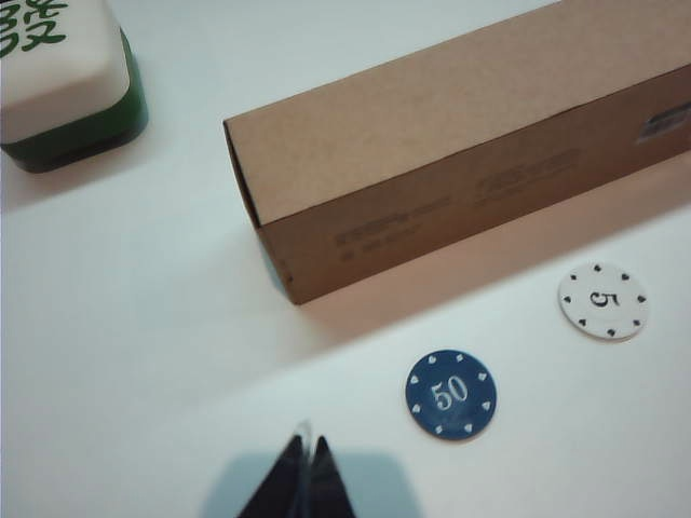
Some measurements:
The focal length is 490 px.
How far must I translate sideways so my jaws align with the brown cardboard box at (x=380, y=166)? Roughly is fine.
Right: 2 cm.
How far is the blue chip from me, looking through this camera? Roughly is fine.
21 cm.
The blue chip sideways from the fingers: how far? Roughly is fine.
Right: 5 cm.
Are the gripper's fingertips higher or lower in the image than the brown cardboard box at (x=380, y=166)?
Lower.
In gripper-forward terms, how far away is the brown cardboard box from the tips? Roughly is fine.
12 cm.
